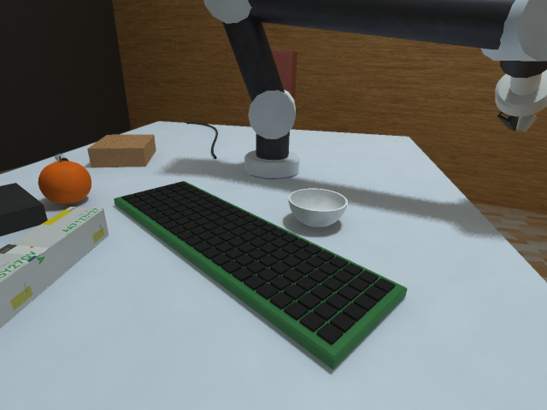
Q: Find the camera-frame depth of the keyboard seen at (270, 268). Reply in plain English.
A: That's 36.4 centimeters.
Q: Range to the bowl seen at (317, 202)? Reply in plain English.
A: Approximately 53.1 centimeters.
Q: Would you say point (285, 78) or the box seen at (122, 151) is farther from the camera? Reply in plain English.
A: The farther one is point (285, 78).
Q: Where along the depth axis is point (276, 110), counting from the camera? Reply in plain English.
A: Somewhere near 63.1 centimeters.
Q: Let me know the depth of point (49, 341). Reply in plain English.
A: 28.3 centimeters or so.
